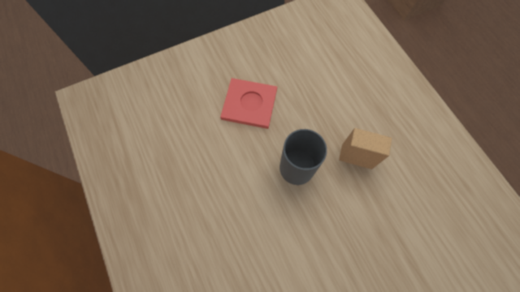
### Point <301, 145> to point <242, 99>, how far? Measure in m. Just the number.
0.118

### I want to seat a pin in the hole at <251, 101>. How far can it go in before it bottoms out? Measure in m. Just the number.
0.005

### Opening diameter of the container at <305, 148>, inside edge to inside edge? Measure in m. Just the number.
0.046

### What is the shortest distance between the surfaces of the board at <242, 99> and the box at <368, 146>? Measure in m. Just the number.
0.106

